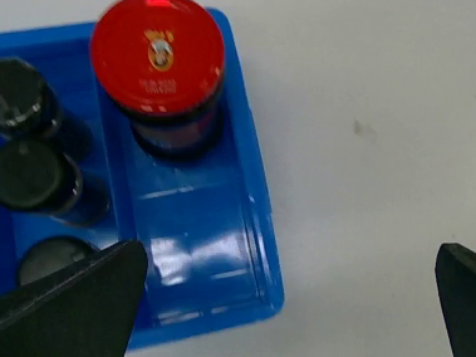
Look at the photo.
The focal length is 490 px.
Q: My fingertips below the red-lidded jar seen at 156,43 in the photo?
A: yes
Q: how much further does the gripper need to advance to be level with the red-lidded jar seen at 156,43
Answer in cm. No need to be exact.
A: 13
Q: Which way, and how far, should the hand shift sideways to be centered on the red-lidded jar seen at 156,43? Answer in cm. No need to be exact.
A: left 7
